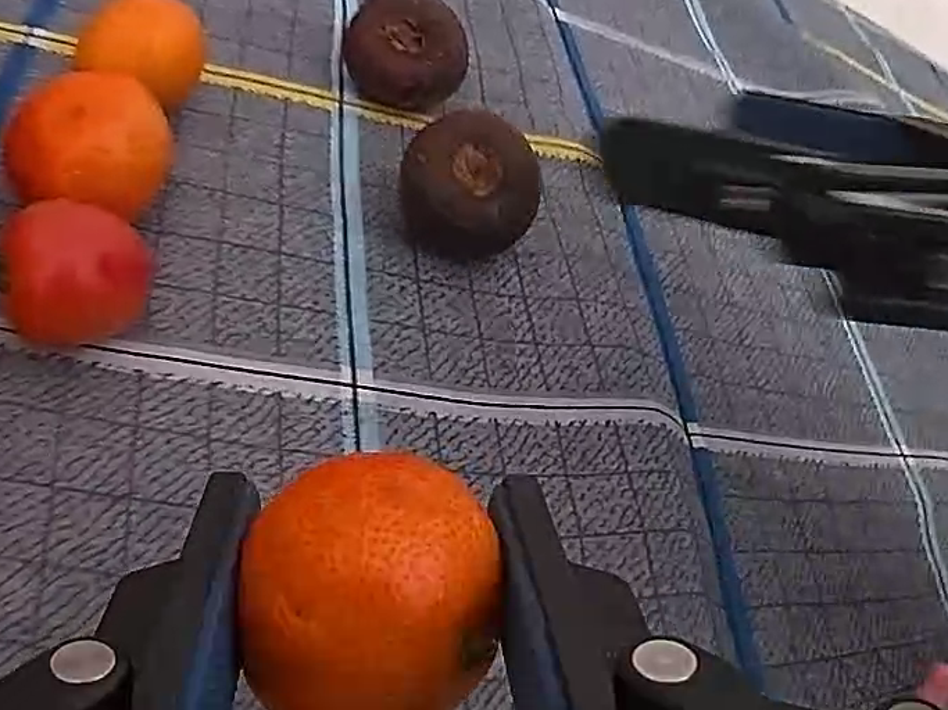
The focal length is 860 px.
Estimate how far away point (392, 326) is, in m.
0.219
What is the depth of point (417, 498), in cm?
10.0
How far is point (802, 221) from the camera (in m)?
0.134
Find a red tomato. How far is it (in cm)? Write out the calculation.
Position in the image: (77, 269)
Opposite edges: (76, 203), (76, 345)
Size in the image = 345 − 203 = 142 px
Actual size ≈ 3.0 cm
Depth = focal length × actual size / size in the image = 860 × 3.0 / 142 = 18.2 cm
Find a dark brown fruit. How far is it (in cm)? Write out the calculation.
Position in the image: (469, 182)
Opposite edges: (470, 110), (470, 258)
Size in the image = 258 − 110 = 148 px
Actual size ≈ 4.1 cm
Depth = focal length × actual size / size in the image = 860 × 4.1 / 148 = 23.8 cm
